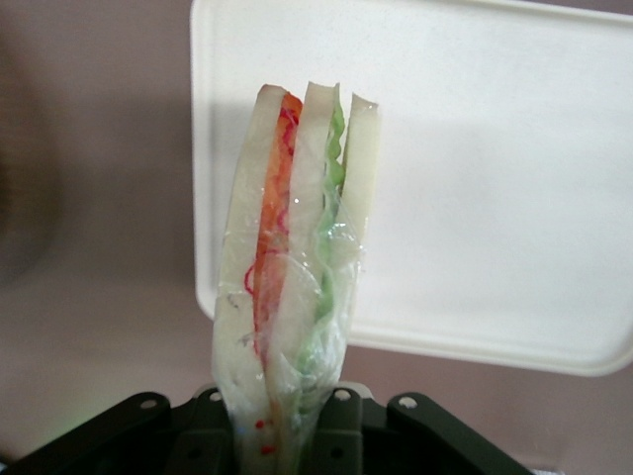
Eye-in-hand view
Measured from the camera, is the sandwich at (297, 267) farther than the surface at (197, 78)? Yes or no?
Answer:
no
what's the real distance the tray at (495, 148) to the sandwich at (297, 267)
Answer:
214 mm
The tray at (495, 148) — depth?
Answer:
269 mm
